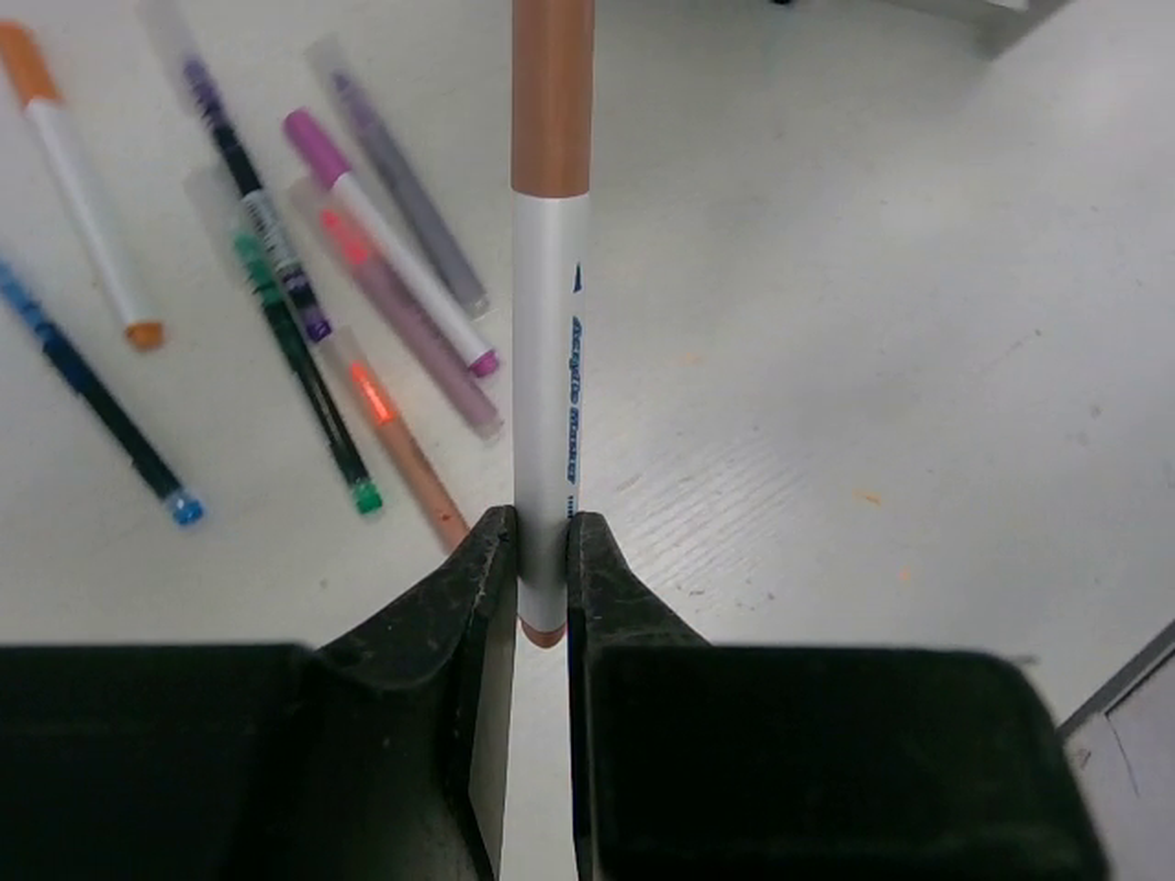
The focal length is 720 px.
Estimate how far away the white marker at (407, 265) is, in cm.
27.2
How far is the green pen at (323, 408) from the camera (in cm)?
26.8
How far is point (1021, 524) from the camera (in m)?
0.331
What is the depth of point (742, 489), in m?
0.305
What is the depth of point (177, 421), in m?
0.262
